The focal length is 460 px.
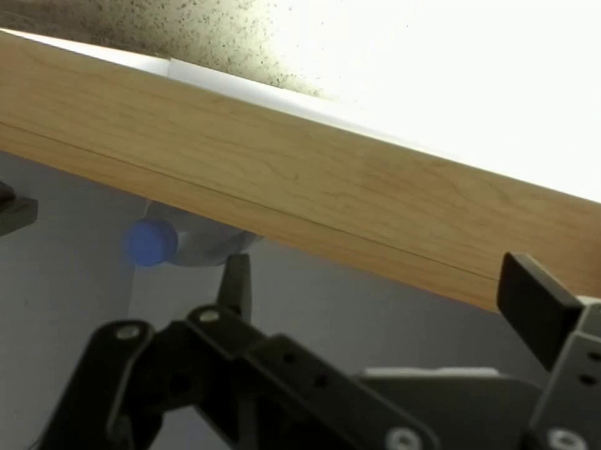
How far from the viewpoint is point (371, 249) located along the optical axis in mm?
239

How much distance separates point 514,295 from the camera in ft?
0.496

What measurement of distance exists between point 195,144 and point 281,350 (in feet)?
0.579

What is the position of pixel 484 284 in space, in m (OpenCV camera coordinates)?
(0.091, 0.030, 0.229)

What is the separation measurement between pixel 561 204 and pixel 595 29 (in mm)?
327

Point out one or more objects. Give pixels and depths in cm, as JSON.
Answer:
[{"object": "open wall cabinet", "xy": [33, 300], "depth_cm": 41.7}, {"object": "smooth blue cap", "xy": [151, 243], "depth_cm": 29.4}]

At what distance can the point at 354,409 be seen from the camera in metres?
0.076

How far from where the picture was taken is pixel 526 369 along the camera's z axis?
528mm

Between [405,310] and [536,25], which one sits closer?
[536,25]

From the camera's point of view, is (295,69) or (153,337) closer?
(153,337)

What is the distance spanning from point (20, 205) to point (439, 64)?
41.1cm

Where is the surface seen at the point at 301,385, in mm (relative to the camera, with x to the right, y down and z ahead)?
(0, 29, 84)

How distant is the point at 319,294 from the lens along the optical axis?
0.561m

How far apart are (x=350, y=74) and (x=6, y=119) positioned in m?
0.341

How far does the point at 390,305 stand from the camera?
21.46 inches

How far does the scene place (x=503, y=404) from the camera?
8.8cm

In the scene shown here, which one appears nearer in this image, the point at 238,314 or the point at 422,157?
the point at 238,314

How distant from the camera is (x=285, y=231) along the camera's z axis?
0.247 m
